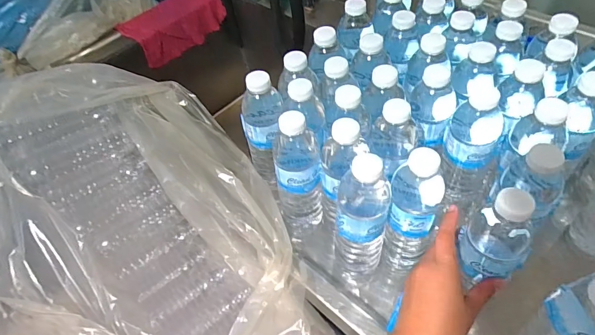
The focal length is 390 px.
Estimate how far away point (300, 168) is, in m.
0.499
